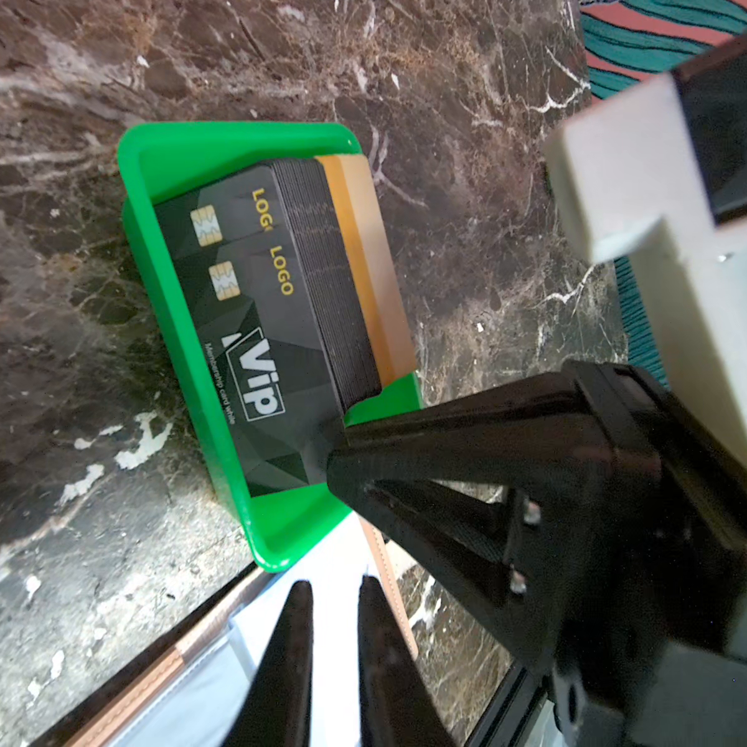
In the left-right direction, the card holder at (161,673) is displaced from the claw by 5.8 centimeters to the left.
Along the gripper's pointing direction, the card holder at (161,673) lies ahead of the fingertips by 2.3 centimeters.
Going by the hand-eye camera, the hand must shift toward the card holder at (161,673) down.
